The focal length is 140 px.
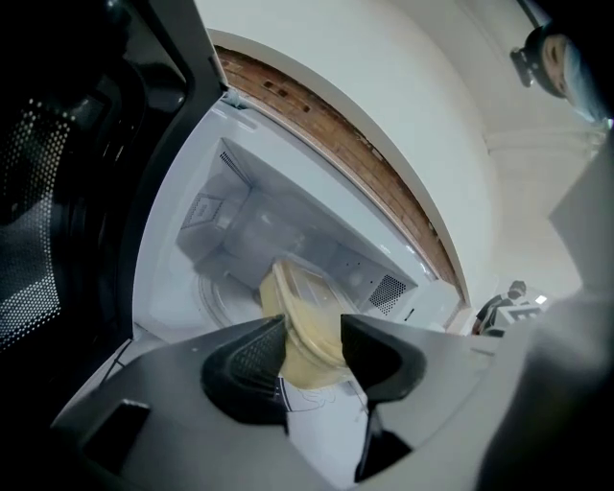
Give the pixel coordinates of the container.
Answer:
(305, 324)

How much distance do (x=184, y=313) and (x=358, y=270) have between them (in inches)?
12.05

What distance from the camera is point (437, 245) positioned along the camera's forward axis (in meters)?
0.881

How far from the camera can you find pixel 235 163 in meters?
0.131

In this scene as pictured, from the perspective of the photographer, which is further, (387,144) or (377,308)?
(387,144)

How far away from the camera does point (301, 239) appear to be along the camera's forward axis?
1.282 feet

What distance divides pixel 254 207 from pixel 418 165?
70.6 cm

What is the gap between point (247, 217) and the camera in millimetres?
345

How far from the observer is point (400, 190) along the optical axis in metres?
0.671

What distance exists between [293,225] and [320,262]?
131 mm

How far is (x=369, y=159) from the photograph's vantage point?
0.588 metres

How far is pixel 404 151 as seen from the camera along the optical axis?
18.70 inches

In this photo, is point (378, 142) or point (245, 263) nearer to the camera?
point (245, 263)

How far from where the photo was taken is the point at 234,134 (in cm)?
8.3

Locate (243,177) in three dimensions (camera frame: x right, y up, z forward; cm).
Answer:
(-10.0, 10.4, 20.2)

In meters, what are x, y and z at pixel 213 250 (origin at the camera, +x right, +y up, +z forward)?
(-0.208, -0.013, 0.285)

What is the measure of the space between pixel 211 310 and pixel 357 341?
17.3cm

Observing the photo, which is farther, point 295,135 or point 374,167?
point 374,167
